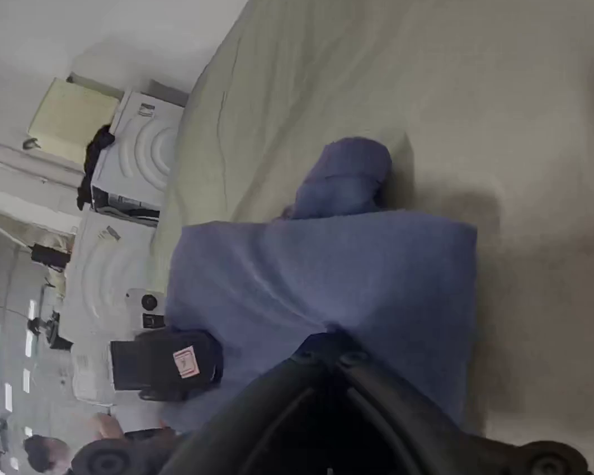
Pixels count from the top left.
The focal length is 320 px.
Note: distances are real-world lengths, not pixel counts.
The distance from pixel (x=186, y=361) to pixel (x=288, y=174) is 0.15 m.
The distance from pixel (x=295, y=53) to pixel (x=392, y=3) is 0.14 m.
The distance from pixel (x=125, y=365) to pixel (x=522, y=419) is 0.24 m.
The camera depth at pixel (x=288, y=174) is 0.23 m.
